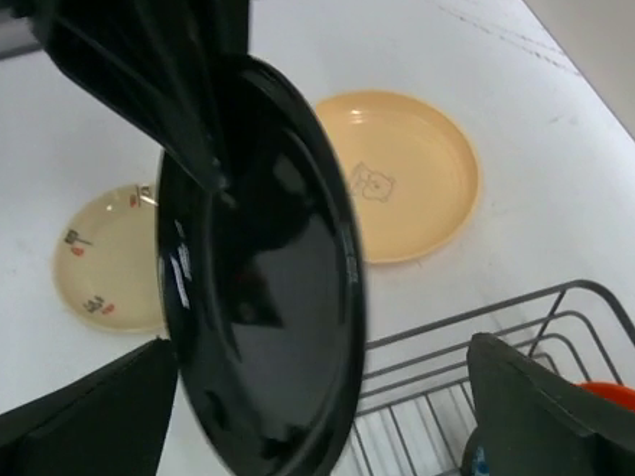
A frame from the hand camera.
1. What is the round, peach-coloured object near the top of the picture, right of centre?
It is a plate with a small drawing in the middle.
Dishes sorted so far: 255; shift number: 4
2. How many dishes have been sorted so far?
255 dishes
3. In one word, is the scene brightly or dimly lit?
Brightly
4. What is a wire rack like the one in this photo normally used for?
It is normally used for holding dishes while they dry.
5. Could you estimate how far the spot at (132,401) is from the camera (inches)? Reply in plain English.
It's 4.7 inches away.
